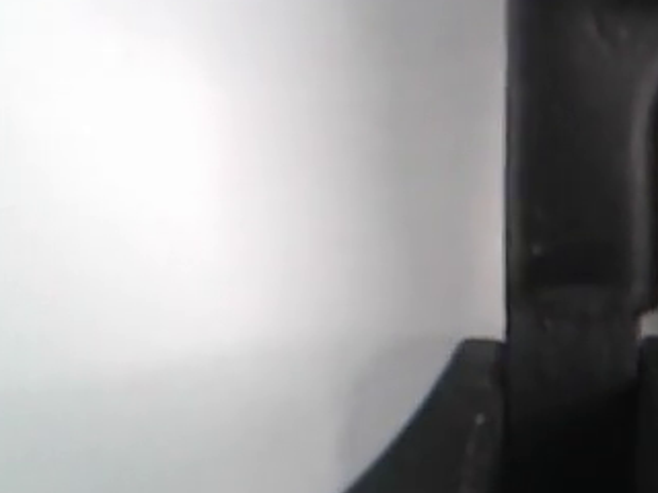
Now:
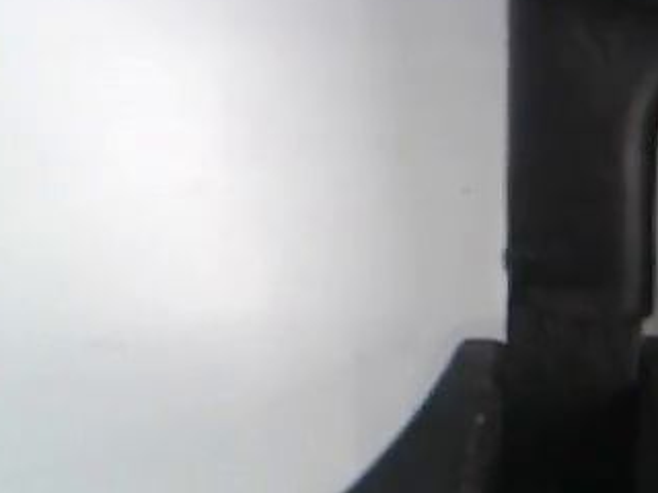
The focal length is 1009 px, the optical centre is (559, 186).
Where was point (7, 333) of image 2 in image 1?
out of view
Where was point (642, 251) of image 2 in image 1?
moved
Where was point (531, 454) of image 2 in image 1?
moved
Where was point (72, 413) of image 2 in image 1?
out of view
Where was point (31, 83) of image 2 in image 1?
out of view
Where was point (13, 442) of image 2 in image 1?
out of view
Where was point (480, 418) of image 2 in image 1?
on the gripper
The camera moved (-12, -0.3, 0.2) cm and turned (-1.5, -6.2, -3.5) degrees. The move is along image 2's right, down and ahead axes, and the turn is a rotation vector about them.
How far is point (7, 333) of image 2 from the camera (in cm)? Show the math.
Same point in image 1: out of view, so can't triangulate
Depth by eye ≈ 14.6 cm
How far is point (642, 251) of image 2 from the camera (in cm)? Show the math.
Same point in image 1: it moved, so can't triangulate
Depth by eye ≈ 9.7 cm
